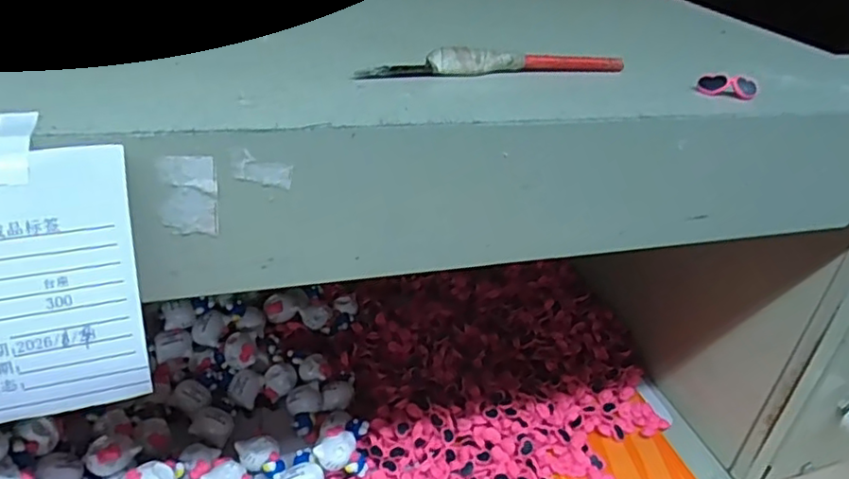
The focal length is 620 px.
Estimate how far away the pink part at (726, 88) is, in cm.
25.6
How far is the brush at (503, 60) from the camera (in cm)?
25.4
